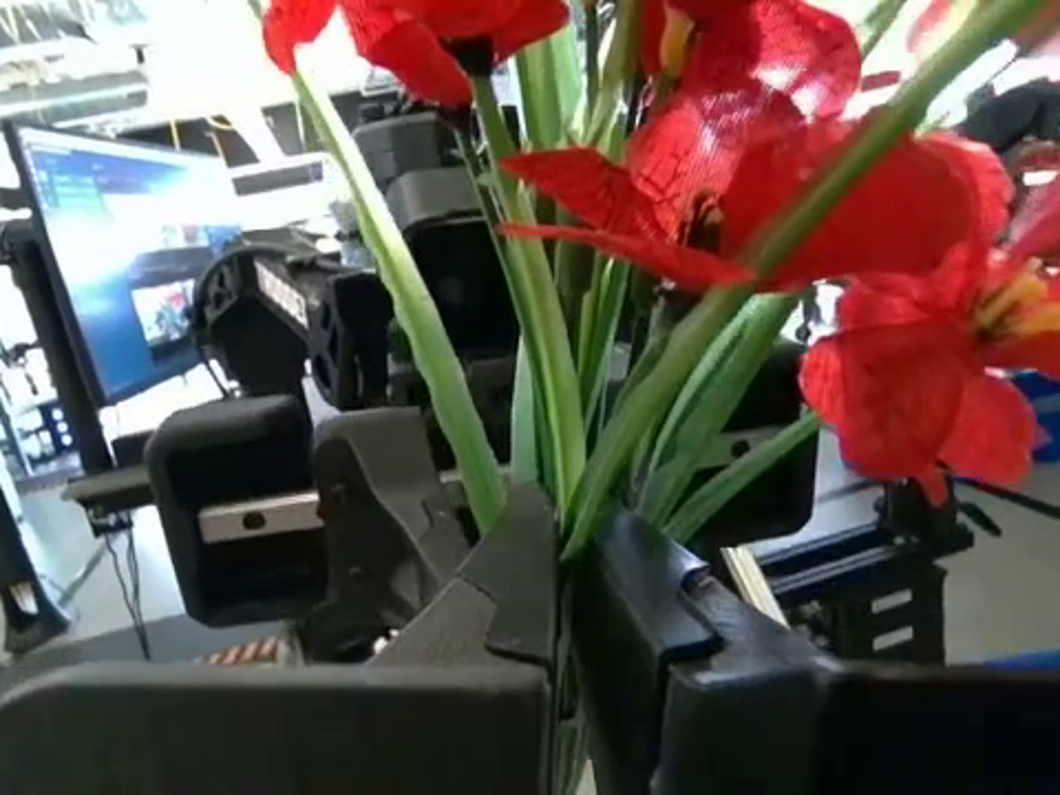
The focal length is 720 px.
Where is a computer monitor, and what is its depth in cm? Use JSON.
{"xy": [129, 199], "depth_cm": 120.0}
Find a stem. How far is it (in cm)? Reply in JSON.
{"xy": [566, 411], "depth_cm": 10.4}
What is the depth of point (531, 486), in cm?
10.3
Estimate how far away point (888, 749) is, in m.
0.035
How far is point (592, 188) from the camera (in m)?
0.093
